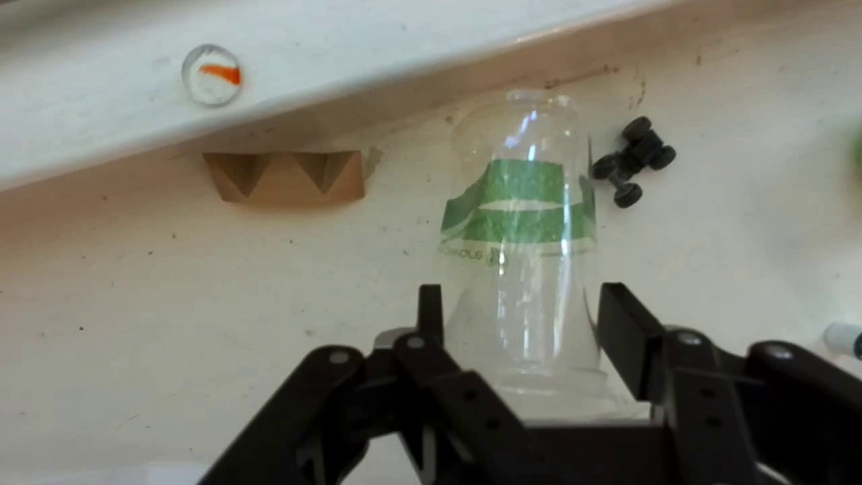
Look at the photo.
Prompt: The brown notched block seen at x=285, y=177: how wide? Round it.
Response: Approximately 2 centimeters.

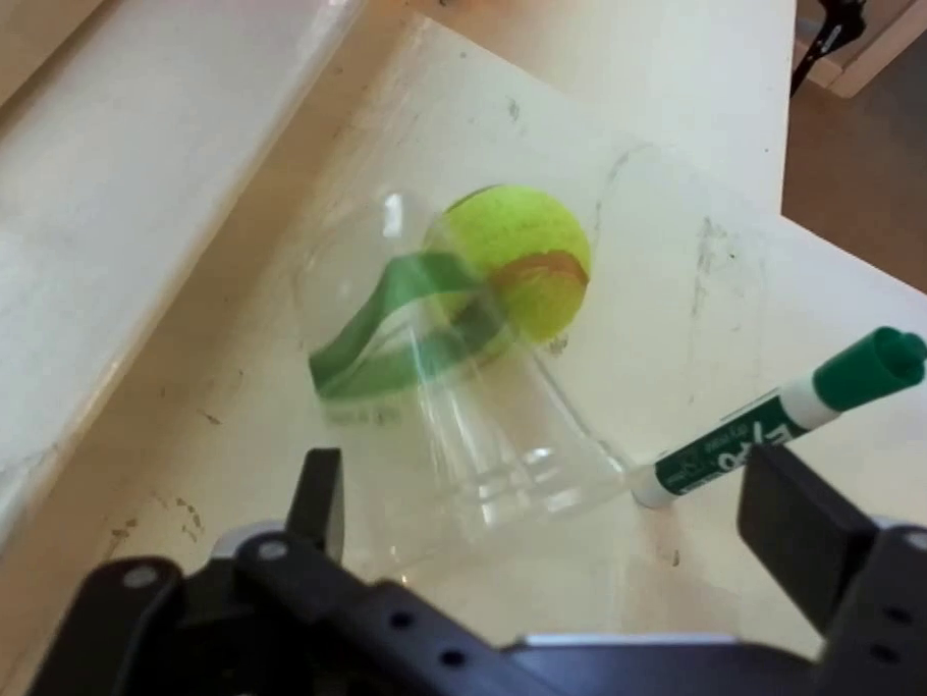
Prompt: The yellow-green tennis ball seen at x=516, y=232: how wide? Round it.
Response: Approximately 6 centimeters.

